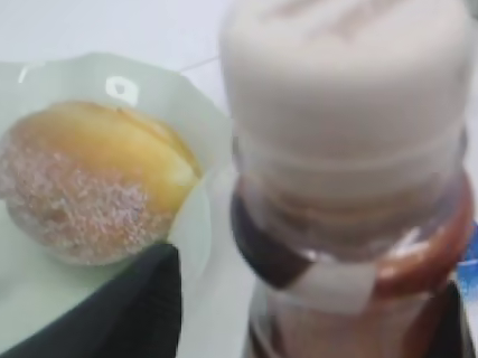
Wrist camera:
Question: How wide does the bread @ [93, 177] measure, in cm? Number only.
Answer: 8.1

Question: Give me the range from the camera to the plate @ [19, 289]. (in cm) Number only.
Answer: 24.3

